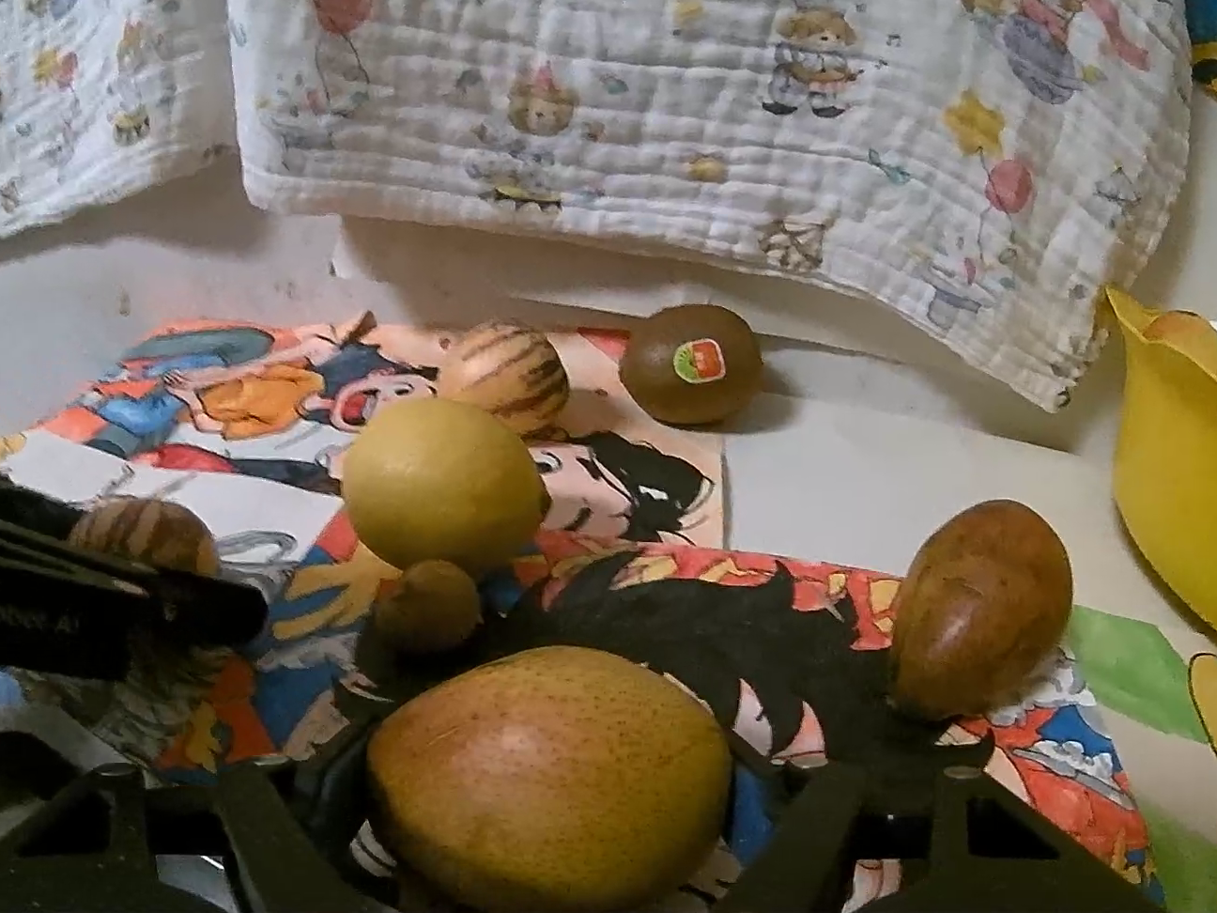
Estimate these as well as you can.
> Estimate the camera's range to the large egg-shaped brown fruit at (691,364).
It's roughly 11.2in from the lens.
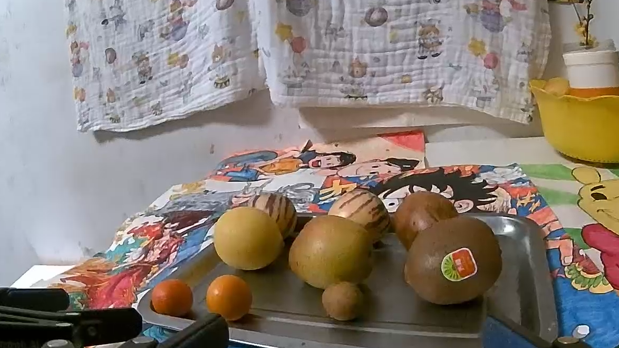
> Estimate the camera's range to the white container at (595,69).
It's roughly 16.3in from the lens.
